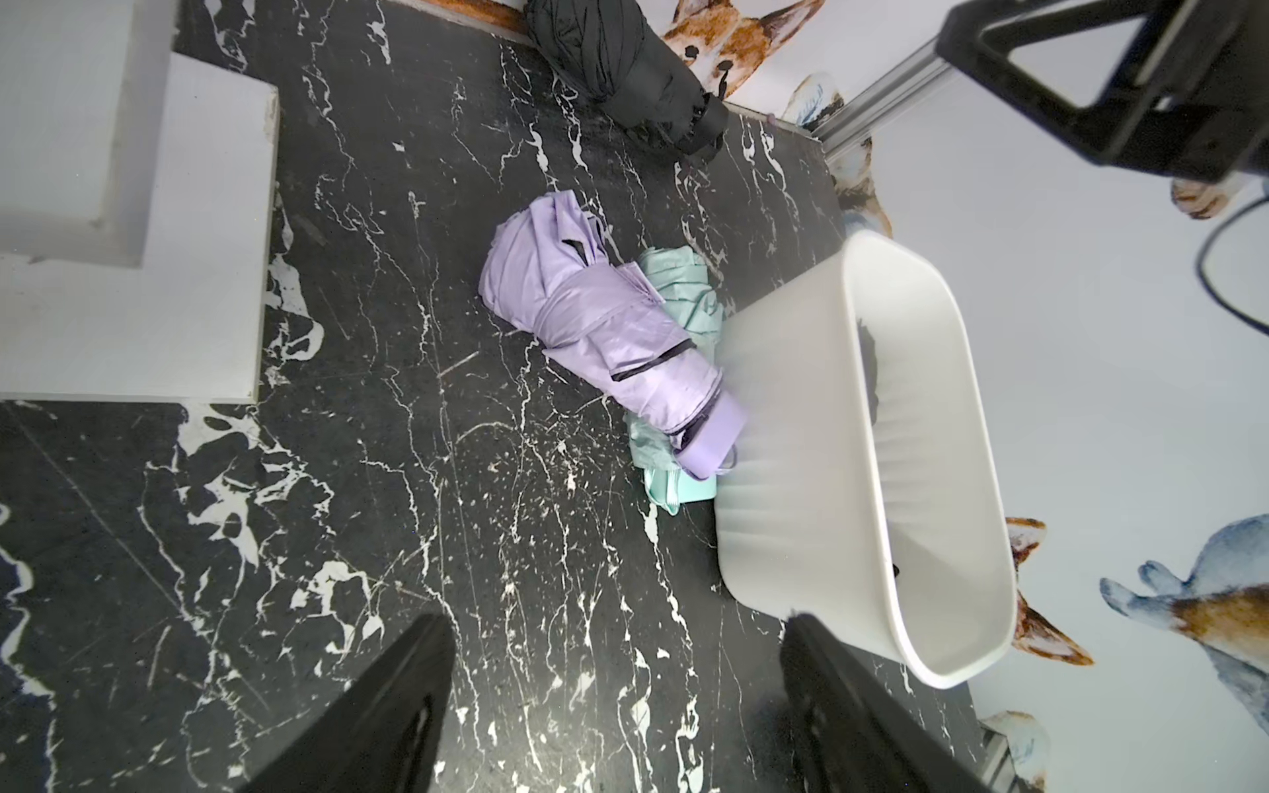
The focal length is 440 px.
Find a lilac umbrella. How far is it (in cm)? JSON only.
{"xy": [552, 287], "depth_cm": 23.9}
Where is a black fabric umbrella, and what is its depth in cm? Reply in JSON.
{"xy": [605, 53], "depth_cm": 29.6}
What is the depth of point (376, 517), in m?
0.221
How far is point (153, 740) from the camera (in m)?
0.168
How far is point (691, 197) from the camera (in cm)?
39.5
